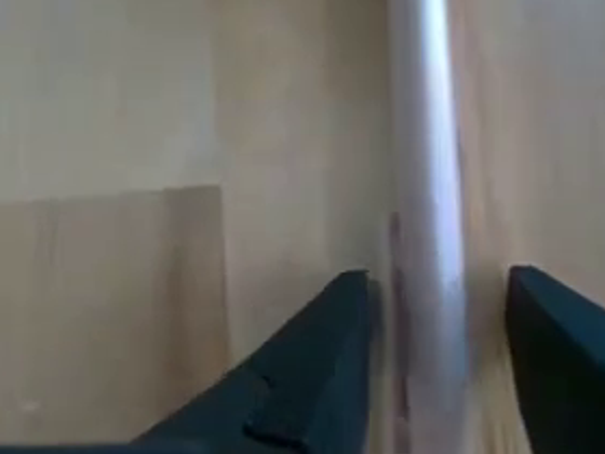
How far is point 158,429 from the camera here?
65mm

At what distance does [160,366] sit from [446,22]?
0.205 ft

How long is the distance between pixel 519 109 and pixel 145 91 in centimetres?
5.3

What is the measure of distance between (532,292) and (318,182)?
32mm

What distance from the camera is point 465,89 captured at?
9.6cm

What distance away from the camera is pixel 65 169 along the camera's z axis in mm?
104

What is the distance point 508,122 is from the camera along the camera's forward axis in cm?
9.5

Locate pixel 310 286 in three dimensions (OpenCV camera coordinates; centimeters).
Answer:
(0.1, 0.8, 9.6)

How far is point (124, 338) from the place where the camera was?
102mm

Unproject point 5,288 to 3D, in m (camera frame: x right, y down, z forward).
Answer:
(-0.041, 0.008, 0.104)

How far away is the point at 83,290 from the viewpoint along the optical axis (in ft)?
0.337

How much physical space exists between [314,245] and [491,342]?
0.089 feet

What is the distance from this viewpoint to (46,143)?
0.104 meters

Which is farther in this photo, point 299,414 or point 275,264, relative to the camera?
point 275,264

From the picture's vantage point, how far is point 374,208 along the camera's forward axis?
9.5 centimetres

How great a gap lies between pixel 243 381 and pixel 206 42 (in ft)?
0.170

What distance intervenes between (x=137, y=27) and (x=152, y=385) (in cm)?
5.1

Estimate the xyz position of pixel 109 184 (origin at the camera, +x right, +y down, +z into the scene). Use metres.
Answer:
(-0.027, -0.006, 0.103)

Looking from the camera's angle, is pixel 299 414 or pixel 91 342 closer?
pixel 299 414

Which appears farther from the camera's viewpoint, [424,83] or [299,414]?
[424,83]

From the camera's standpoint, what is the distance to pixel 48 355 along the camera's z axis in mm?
103
